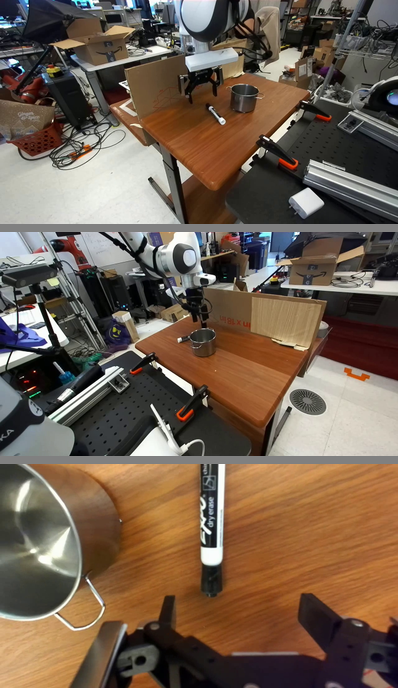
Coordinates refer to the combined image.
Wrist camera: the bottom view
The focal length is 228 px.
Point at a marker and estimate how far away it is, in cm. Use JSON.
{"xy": [212, 519], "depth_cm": 17.3}
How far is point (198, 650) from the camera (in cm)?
8.9
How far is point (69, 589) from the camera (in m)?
0.178
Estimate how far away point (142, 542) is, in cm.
19.7
